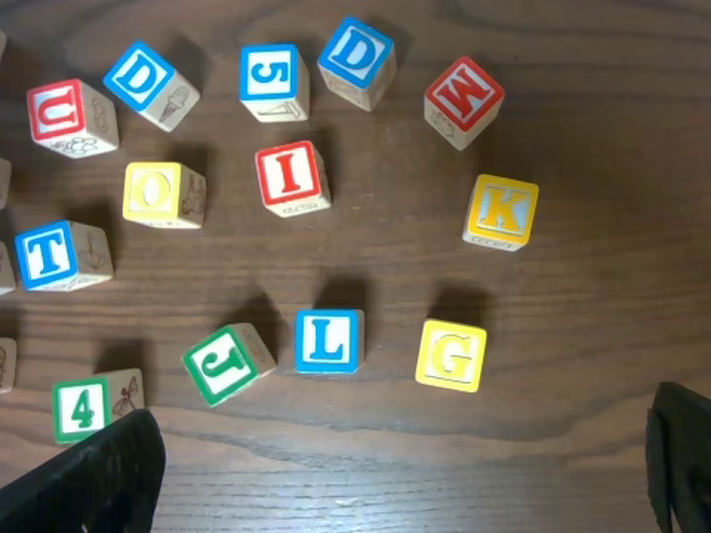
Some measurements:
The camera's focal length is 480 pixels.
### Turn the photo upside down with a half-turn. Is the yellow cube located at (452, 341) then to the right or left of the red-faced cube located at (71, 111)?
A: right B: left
B

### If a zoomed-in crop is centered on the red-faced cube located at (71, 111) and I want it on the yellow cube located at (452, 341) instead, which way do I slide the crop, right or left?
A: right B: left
A

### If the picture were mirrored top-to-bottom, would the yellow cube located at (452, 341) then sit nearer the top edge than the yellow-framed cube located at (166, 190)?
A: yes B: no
A

